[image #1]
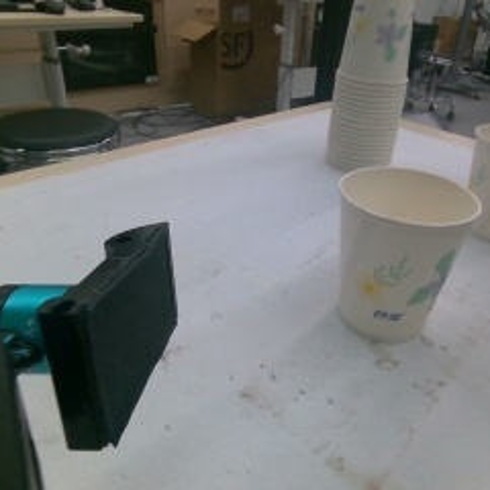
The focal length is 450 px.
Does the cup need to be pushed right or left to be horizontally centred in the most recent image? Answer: left
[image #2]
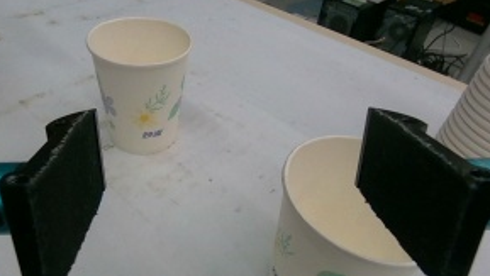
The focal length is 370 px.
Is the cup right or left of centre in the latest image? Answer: left
